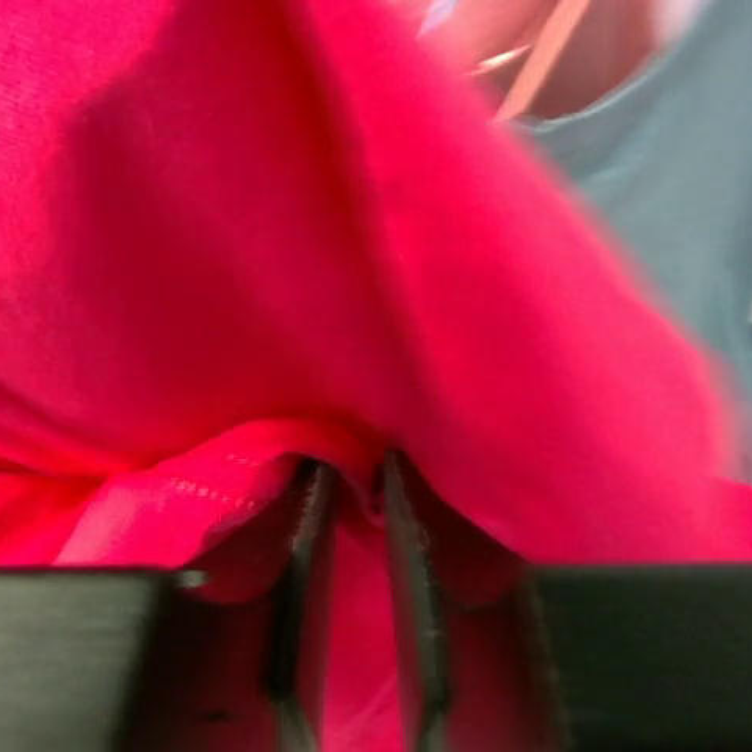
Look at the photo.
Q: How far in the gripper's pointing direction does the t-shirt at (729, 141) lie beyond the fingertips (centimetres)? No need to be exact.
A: About 26 cm along the axis.
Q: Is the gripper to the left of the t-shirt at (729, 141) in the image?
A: Yes
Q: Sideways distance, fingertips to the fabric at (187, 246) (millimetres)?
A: Around 31 mm left.
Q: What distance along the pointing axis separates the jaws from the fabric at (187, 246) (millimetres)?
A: About 10 mm.
